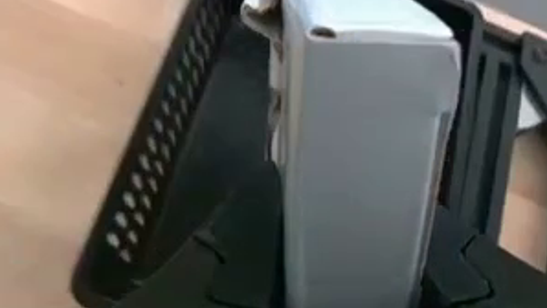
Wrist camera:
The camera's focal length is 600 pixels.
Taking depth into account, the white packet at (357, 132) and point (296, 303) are 2.1cm apart.
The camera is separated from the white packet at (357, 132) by 6.1cm.
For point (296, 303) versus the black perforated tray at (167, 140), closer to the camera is point (296, 303).
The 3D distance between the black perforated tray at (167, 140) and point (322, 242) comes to 16.4cm.
